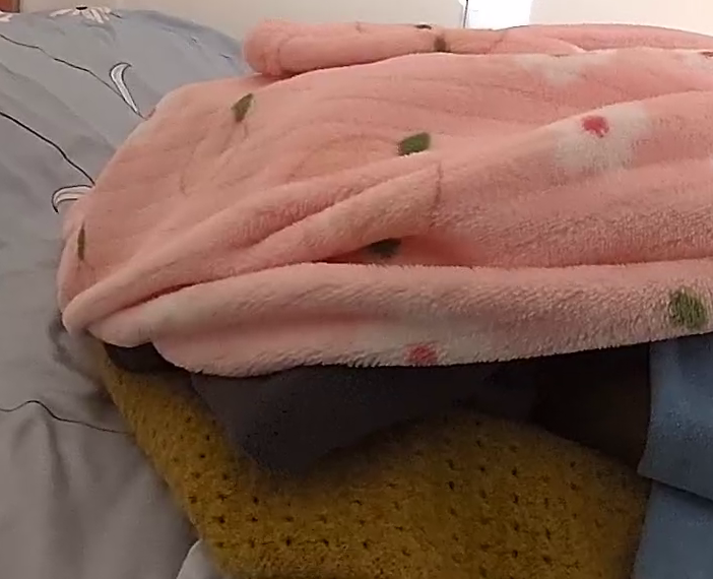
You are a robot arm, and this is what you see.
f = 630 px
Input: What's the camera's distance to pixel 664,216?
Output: 0.166 m.
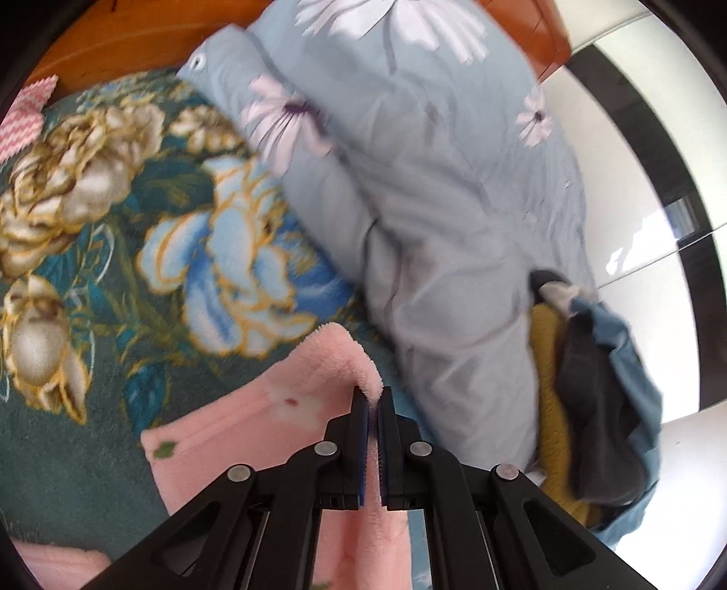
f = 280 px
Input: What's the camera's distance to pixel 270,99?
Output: 0.187 m.
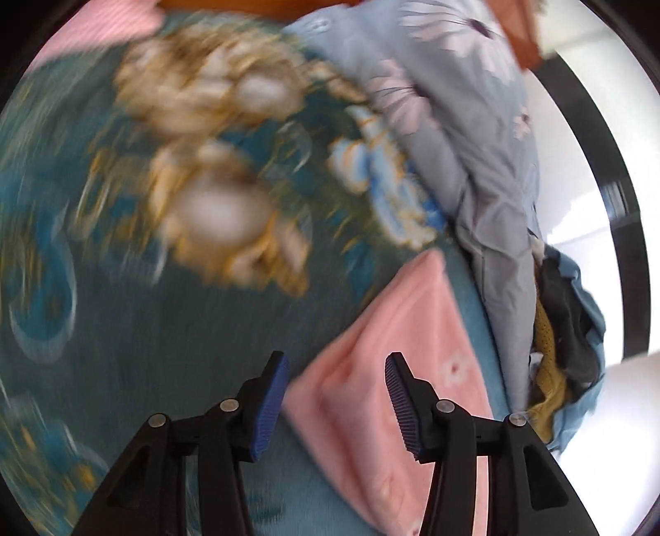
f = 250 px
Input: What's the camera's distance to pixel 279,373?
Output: 0.099 m.
